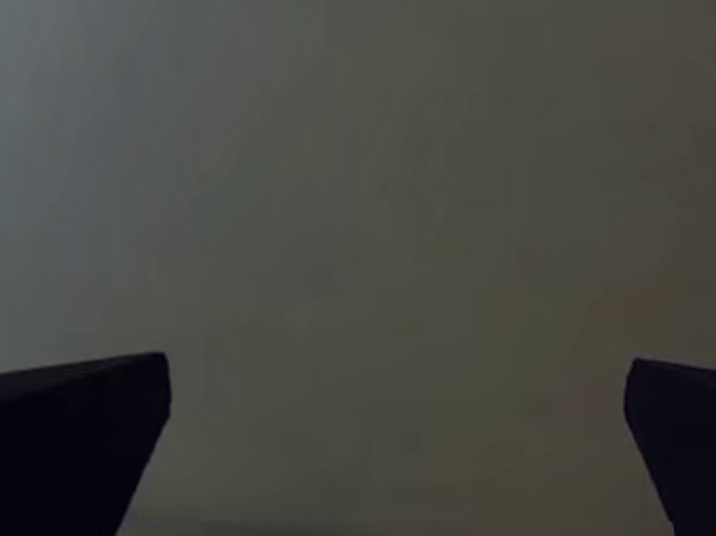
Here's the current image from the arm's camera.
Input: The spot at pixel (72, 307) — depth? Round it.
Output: About 66 cm from the camera.
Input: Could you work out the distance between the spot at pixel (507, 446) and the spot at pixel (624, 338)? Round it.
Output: Straight line: 14 cm.
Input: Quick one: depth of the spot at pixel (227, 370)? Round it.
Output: It's 65 cm away.
